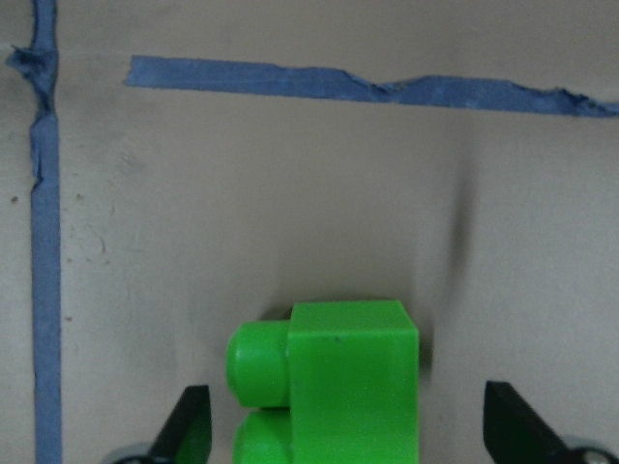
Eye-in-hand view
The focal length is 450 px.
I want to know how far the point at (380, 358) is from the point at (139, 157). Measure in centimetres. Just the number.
10.4

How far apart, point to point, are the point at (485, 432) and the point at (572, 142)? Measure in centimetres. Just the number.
10.2

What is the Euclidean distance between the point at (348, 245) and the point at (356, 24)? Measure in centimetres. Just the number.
7.4

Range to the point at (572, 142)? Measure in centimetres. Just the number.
15.4

